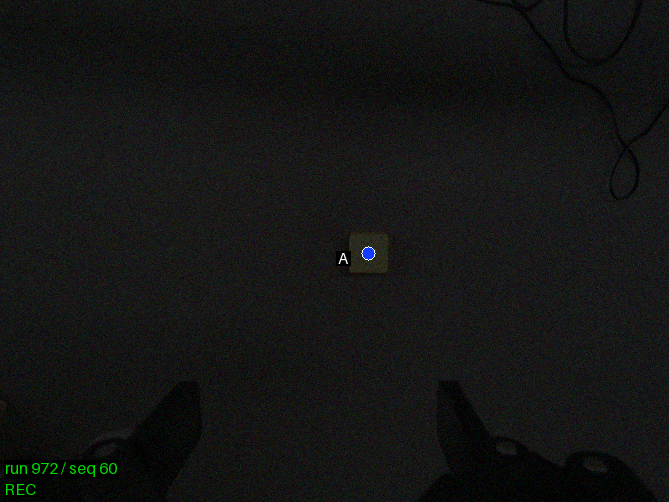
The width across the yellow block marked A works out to 55 mm.
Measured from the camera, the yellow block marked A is 521 mm away.
